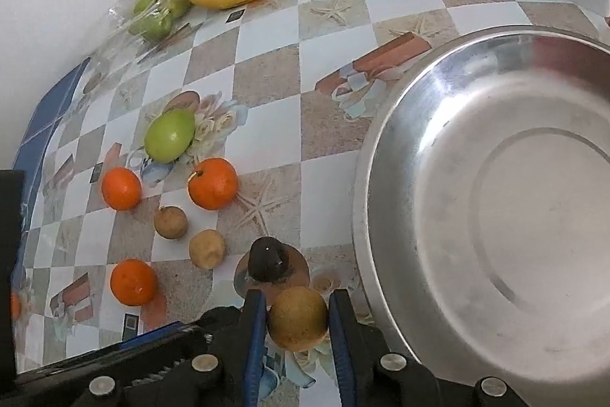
the bowl depth value (inches)	5.9
estimated width of one of the brown fruits (inches)	1.0
range the bowl at pixel column 540, row 220 to the dark fruit at pixel column 268, row 258 (inches)	6.3
